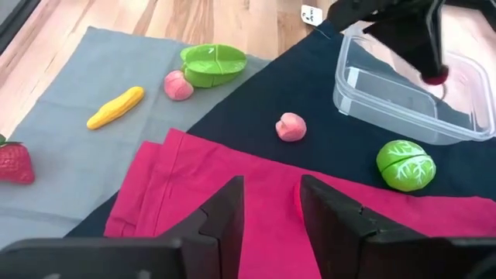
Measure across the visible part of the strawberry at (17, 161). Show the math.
True size ≈ 3.4 cm
Edge pixels: (17, 142), (17, 184)
Apparent size = 184 - 142 = 42 px
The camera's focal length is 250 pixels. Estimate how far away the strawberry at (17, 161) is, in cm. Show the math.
Distance = focal length · true size / apparent size = 250 · 3.4 / 42 = 20.2 cm
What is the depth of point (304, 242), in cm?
21.8
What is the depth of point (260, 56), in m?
0.328
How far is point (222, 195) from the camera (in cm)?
8.4
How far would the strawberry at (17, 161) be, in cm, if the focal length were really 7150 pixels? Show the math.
Distance = focal length · true size / apparent size = 7150 · 3.4 / 42 = 578.8 cm
